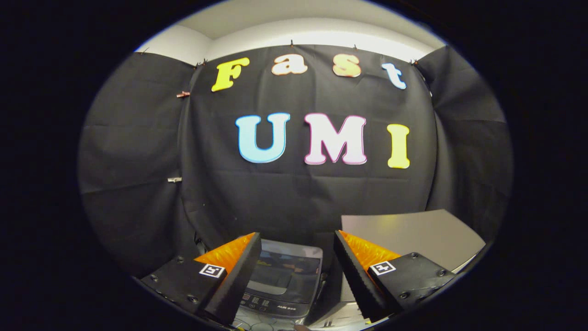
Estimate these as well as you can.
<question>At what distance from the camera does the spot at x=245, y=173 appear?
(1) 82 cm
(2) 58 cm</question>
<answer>(1)</answer>
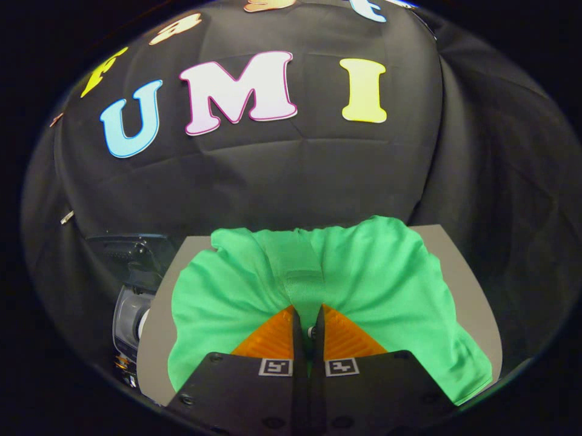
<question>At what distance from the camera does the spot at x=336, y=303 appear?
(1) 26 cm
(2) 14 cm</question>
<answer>(2)</answer>
